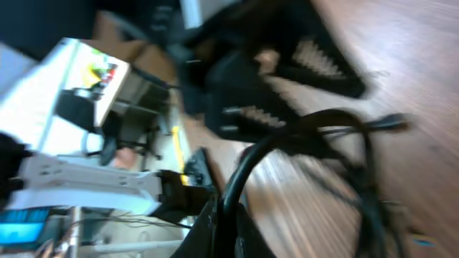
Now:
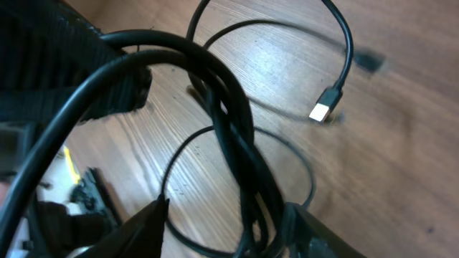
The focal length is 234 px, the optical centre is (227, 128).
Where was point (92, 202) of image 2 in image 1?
[202, 177]
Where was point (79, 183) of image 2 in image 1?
[190, 160]
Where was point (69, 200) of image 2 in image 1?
[182, 172]
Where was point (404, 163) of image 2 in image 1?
out of view
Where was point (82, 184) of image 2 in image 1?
[193, 161]
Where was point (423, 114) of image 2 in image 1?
out of view
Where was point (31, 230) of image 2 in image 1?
[161, 191]
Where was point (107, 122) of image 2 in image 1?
hidden
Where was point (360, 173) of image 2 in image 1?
out of view
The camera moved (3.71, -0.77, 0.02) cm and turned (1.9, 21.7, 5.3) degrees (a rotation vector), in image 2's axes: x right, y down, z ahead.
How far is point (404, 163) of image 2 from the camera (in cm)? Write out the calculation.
In image 1: out of view, so can't triangulate
Depth by eye ~ 27.7 cm
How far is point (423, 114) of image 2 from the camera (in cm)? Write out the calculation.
In image 1: out of view, so can't triangulate
Depth by eye ~ 27.9 cm
